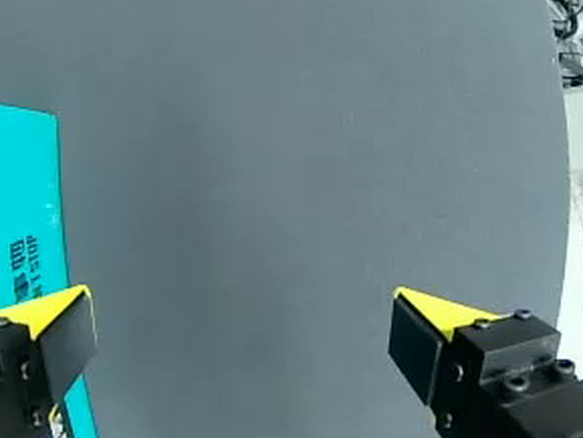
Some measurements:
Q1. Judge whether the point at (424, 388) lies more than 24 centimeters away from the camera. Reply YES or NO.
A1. NO

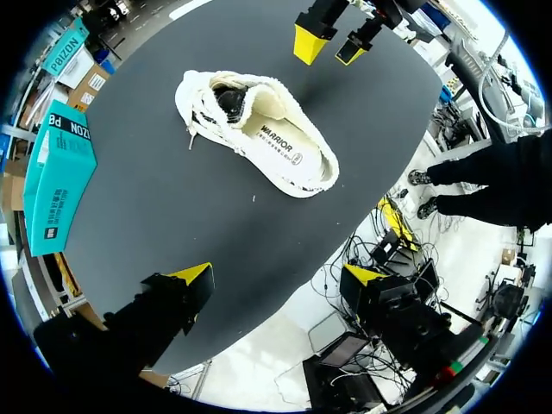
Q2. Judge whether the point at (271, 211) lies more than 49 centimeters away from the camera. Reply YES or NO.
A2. NO

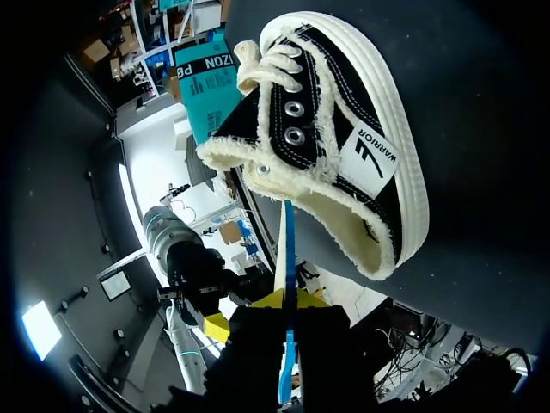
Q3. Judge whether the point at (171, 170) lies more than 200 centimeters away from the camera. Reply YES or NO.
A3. YES

